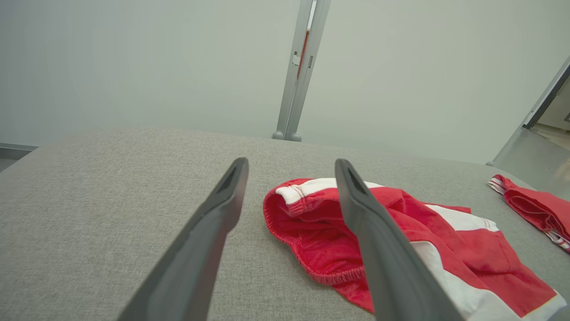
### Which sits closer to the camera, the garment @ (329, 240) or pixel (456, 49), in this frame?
The garment @ (329, 240) is closest.

